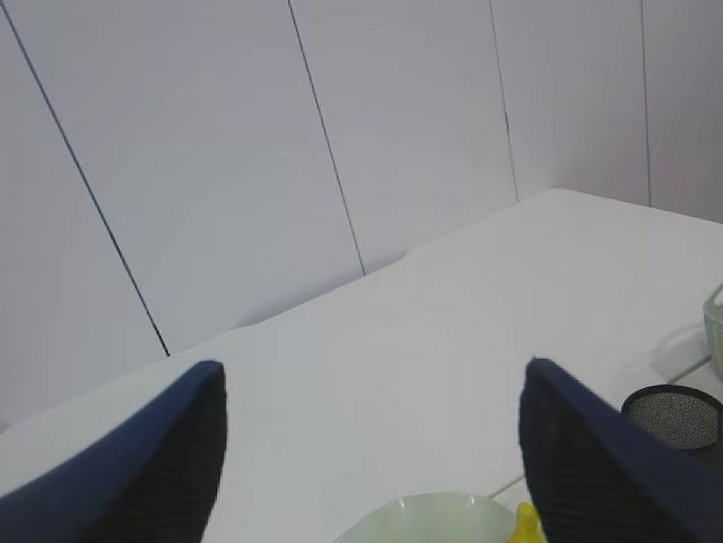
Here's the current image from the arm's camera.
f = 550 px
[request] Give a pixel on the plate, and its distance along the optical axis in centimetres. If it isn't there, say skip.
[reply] x=435, y=515, 51.5 centimetres
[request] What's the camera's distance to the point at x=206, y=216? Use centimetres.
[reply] 95.0 centimetres
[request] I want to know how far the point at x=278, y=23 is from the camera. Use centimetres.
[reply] 90.8 centimetres
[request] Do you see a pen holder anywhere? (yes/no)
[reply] yes
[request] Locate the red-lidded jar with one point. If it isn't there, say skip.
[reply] skip
